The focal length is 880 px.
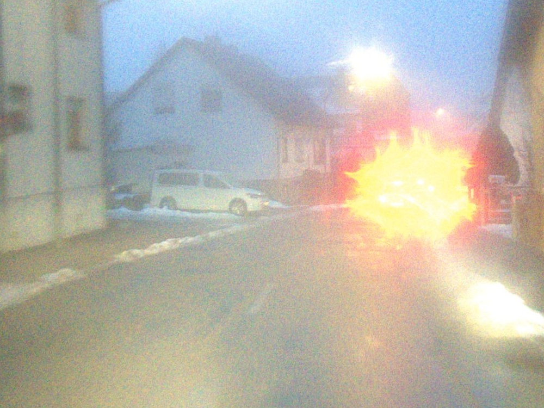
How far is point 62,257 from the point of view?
55.2 ft

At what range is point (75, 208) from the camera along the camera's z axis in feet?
70.3

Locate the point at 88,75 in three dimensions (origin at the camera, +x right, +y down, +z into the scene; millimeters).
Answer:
(-4746, -3165, 22806)

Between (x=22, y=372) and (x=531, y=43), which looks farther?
(x=531, y=43)

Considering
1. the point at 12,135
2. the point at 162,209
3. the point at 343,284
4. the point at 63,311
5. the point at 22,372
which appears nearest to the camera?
the point at 22,372

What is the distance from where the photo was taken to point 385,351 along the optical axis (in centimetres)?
782

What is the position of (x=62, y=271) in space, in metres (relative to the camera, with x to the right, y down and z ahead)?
(-3.33, 1.02, 14.13)

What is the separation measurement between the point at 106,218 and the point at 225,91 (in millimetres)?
23478

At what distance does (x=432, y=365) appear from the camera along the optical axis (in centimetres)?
743

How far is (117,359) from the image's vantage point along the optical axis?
7.69 meters

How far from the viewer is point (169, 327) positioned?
937 centimetres

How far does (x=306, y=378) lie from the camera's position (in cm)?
708

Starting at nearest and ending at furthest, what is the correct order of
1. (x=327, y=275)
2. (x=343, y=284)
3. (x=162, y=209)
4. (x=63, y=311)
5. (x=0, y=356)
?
(x=0, y=356), (x=63, y=311), (x=343, y=284), (x=327, y=275), (x=162, y=209)

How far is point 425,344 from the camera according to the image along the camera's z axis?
28.2 ft

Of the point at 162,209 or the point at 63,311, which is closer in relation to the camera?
the point at 63,311

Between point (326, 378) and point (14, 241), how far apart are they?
11930 mm

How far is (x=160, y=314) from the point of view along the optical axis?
33.4 feet

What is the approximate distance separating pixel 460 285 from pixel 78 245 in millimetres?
9687

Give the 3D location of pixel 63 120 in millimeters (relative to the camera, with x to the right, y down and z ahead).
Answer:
(-4830, -1851, 20563)

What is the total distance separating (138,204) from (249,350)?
28485 millimetres

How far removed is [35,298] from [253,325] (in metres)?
3.58

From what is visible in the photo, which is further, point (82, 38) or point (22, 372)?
point (82, 38)

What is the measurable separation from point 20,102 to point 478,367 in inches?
521
